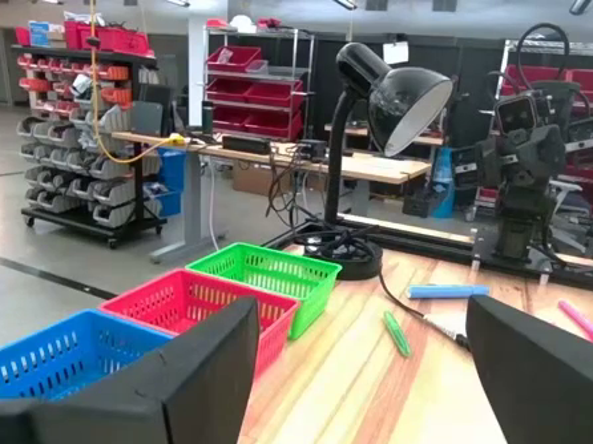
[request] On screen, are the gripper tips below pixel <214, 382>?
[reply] no
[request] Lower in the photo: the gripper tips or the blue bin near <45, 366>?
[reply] the blue bin near <45, 366>
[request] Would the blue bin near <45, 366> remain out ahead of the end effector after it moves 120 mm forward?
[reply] yes
